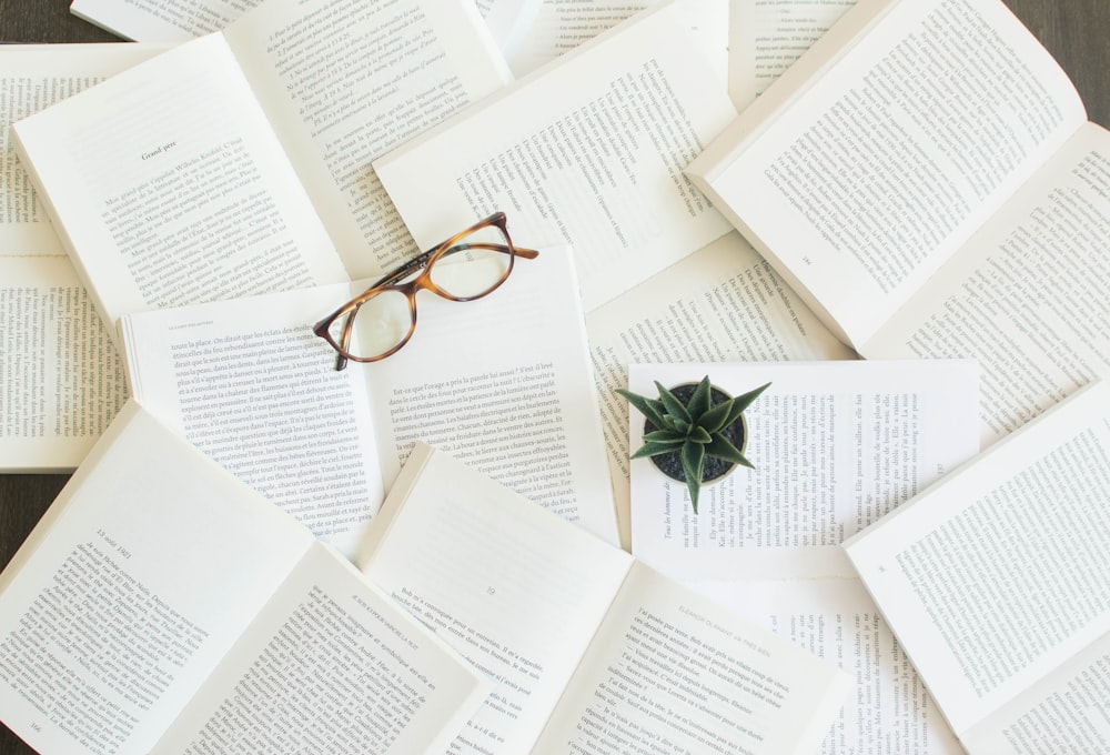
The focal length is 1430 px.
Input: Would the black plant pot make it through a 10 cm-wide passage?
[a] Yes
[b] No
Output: [a]
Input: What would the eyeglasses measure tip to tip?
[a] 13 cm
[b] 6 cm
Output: [a]
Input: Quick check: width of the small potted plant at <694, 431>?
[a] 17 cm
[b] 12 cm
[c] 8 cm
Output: [c]
